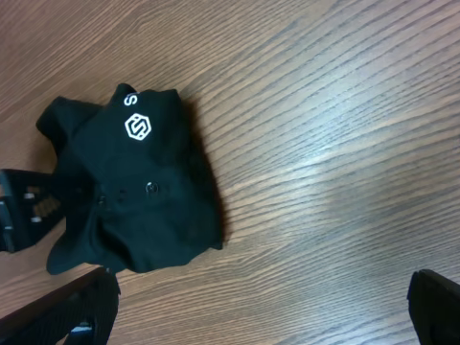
How much lateral travel brings the tool tip in line with the cloth at [143, 221]?
=> The left-right offset of the cloth at [143, 221] with respect to the end effector is 0.115 m to the left.
How far is it, along the gripper's heading, from the fingertips to the cloth at [143, 221]?
=> In the gripper's forward direction, the gap from the tips to the cloth at [143, 221] measures 0.177 m.
